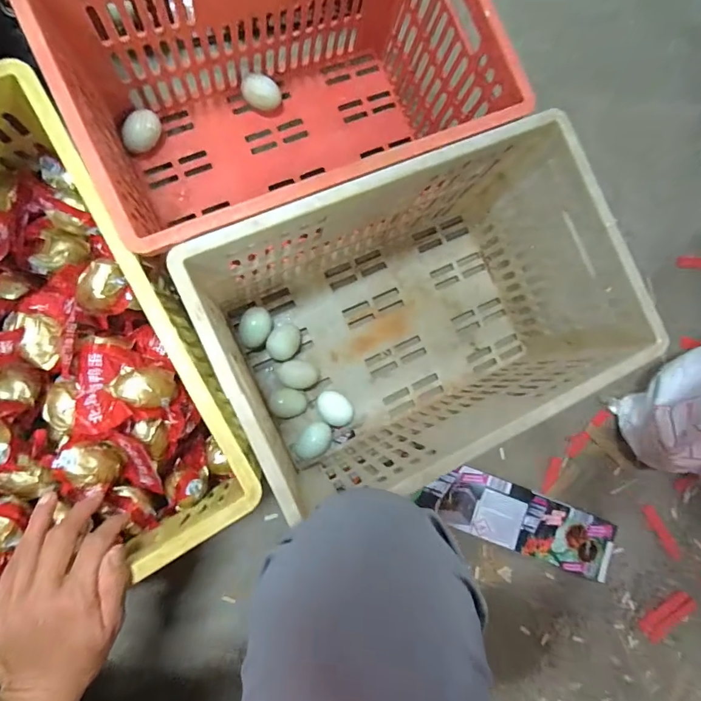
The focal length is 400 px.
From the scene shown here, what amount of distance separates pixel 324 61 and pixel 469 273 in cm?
41.5

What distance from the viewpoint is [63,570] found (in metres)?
0.329

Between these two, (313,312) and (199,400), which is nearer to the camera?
(199,400)

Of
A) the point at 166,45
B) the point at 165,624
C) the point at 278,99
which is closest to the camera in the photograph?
the point at 166,45

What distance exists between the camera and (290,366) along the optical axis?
58.4cm

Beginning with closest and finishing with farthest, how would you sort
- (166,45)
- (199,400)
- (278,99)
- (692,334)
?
1. (199,400)
2. (166,45)
3. (278,99)
4. (692,334)

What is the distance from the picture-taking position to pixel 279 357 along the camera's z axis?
58.7 cm

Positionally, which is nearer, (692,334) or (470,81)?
(470,81)

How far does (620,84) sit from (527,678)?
1102mm

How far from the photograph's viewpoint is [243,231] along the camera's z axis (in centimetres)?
38.7

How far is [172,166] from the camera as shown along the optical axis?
1.973ft

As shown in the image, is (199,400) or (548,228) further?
(548,228)

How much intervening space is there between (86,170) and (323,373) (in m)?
0.381

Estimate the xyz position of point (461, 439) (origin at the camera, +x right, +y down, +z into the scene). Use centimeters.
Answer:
(12.1, 9.7, 44.2)

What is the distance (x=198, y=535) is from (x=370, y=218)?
39.2cm

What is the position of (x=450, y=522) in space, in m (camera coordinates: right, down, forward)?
(0.160, 0.275, 0.649)

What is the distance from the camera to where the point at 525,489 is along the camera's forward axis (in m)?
0.660

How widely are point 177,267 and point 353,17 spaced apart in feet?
1.646

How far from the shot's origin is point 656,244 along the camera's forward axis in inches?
30.31

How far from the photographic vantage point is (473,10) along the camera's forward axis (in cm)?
46.0

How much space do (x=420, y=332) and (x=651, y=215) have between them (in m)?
0.554

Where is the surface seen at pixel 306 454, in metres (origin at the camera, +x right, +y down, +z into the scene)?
(-0.062, 0.145, 0.568)

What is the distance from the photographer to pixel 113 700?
21.51 inches
